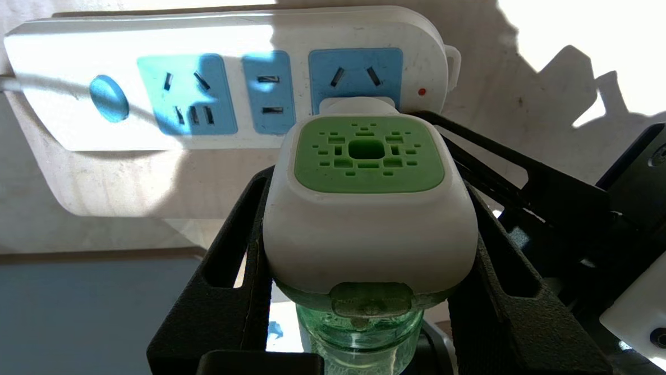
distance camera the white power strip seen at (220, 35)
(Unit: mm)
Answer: 150 millimeters
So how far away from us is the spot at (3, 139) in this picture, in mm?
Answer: 1026 millimeters
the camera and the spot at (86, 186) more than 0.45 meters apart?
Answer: no
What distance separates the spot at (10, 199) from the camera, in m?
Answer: 1.145 meters
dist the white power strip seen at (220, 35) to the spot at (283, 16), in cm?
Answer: 2.7 centimeters
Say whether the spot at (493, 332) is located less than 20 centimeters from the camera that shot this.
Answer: yes
